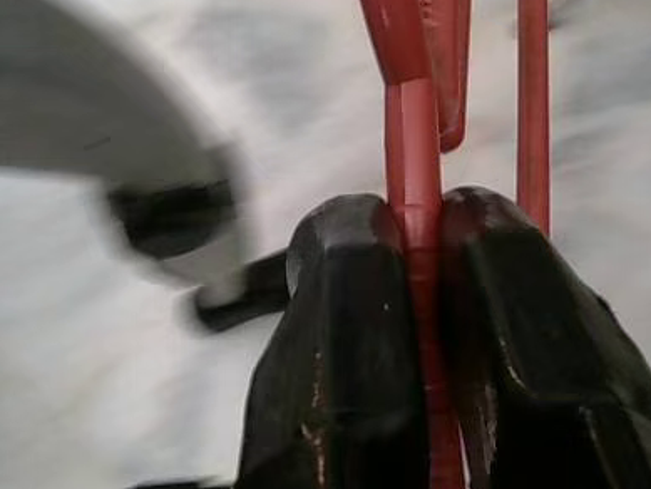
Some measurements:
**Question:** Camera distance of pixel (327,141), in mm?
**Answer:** 900 mm

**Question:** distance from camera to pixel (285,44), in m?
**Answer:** 0.978 m

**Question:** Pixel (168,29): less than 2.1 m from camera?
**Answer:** Yes

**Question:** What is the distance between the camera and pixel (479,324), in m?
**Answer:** 0.068 m

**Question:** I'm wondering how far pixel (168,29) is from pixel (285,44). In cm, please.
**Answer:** 18.7 cm

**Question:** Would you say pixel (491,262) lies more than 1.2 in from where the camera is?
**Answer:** Yes

